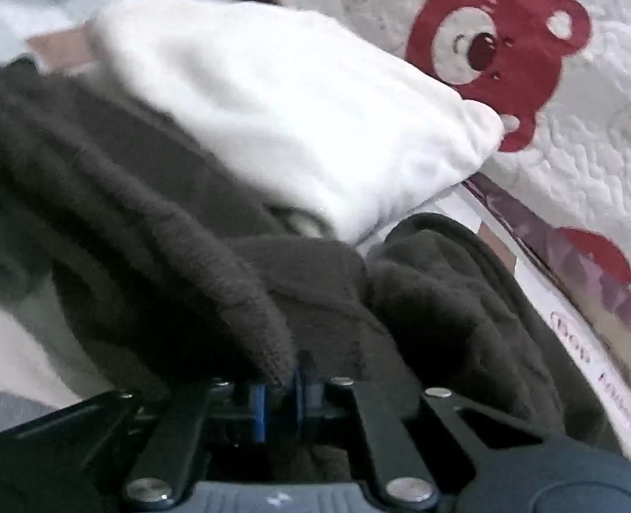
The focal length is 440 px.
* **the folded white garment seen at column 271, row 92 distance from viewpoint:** 31.6 cm.
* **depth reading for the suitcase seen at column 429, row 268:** Not visible.
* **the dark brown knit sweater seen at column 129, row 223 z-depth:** 12.6 cm.
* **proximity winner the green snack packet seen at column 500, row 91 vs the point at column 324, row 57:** Not visible.
